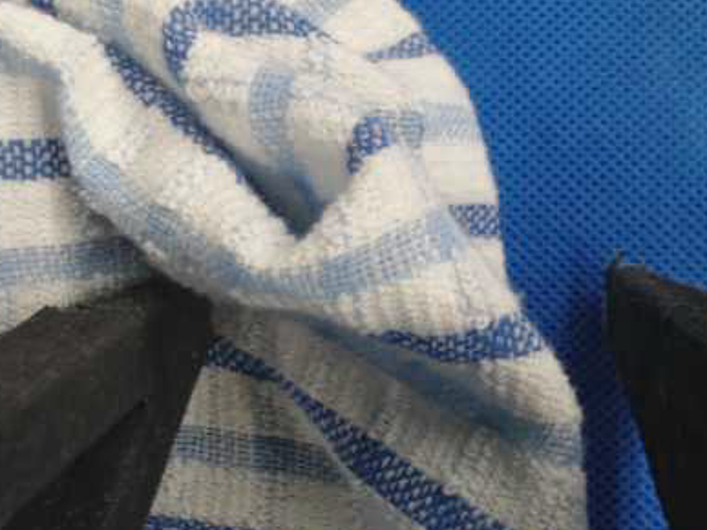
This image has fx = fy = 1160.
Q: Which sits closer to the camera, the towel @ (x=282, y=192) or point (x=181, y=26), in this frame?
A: Point (x=181, y=26).
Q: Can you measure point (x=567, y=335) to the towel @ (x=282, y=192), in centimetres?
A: Approximately 3.9 centimetres.
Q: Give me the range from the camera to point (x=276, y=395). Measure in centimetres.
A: Approximately 15.8 centimetres.
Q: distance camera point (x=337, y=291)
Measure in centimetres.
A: Approximately 12.7 centimetres.
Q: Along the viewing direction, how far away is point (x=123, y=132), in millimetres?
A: Approximately 127 millimetres.
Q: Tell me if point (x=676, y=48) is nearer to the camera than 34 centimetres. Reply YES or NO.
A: YES.
